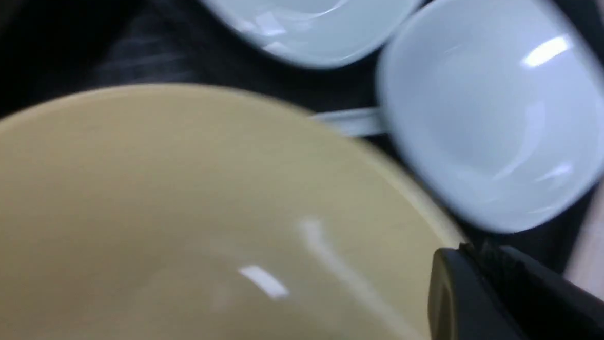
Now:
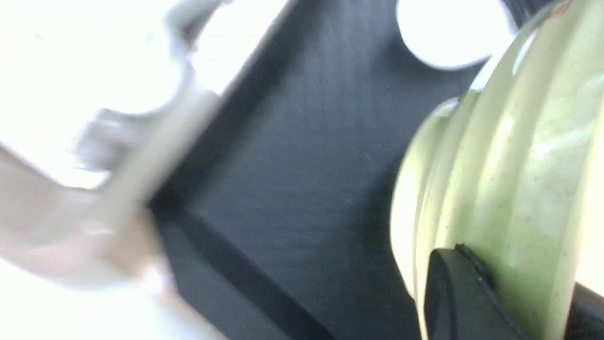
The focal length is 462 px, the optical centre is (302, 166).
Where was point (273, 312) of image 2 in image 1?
out of view
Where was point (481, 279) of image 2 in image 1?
on the gripper
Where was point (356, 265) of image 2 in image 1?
out of view
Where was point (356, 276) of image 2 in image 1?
out of view
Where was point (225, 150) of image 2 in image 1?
out of view
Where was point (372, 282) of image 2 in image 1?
out of view
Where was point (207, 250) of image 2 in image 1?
out of view
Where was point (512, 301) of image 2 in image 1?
on the gripper
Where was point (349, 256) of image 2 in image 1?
out of view
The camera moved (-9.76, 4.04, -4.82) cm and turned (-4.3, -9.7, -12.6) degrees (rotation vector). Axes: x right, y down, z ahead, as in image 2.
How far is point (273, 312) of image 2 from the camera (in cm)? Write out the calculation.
Same point in image 1: out of view, so can't triangulate
Depth: about 31.1 cm
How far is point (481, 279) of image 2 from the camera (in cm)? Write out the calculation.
Same point in image 1: it moves with the camera, so can't triangulate
Depth: about 9.7 cm
